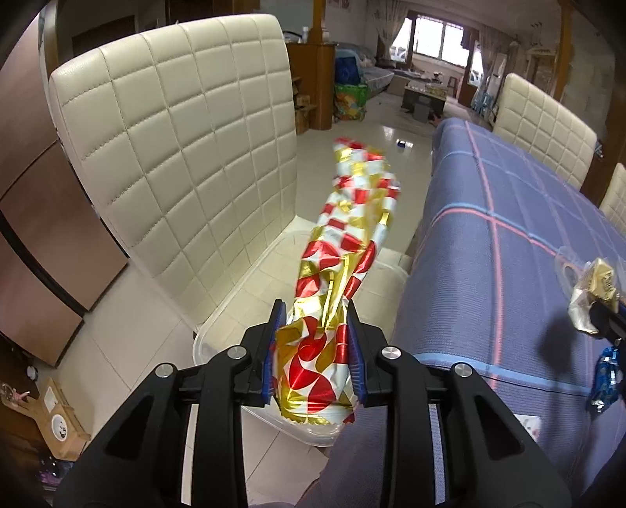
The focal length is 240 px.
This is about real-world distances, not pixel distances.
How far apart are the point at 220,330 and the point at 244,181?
291 mm

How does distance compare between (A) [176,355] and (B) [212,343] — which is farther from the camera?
(A) [176,355]

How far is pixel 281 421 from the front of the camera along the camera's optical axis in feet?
0.692

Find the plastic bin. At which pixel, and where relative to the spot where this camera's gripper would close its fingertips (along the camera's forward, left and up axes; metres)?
[234,312], offset (0.336, 0.159, -0.091)

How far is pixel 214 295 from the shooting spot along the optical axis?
17.66 inches

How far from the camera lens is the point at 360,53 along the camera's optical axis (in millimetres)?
3530

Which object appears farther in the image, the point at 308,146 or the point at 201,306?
the point at 308,146

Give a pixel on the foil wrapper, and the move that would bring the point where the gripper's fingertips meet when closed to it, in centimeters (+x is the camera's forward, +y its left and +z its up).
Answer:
[344,249], offset (0.8, -1.9, 3.6)

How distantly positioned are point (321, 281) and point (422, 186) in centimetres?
174.0

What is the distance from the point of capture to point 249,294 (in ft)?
1.631

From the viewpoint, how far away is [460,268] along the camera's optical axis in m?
0.168

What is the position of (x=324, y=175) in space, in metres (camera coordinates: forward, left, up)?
(1.609, -0.088, 0.525)

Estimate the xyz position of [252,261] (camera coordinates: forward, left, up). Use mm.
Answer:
(538, 136, -22)

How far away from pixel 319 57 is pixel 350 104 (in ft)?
2.344

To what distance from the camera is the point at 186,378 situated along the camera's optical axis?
6.7 cm

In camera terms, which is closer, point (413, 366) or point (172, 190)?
point (413, 366)

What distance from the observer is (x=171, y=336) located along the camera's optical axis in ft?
2.829

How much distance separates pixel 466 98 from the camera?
12.459 ft

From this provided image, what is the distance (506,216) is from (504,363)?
0.178 m
